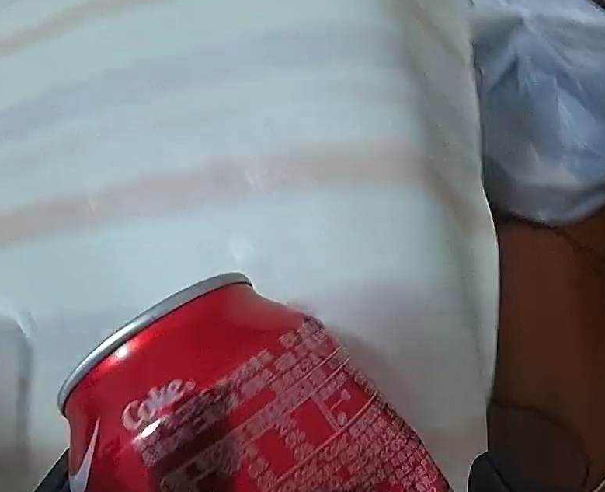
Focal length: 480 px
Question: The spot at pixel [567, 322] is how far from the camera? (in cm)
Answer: Looks like 54.1cm.

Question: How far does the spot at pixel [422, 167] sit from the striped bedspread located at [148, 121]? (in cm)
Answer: I get 9.0cm.

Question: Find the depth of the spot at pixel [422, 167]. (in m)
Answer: Close to 0.147m.

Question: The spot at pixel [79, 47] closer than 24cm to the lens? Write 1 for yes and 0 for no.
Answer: 1

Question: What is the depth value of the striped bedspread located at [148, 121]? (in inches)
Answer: 6.0in, roughly.

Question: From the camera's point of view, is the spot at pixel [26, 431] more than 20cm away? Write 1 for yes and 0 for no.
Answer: 0

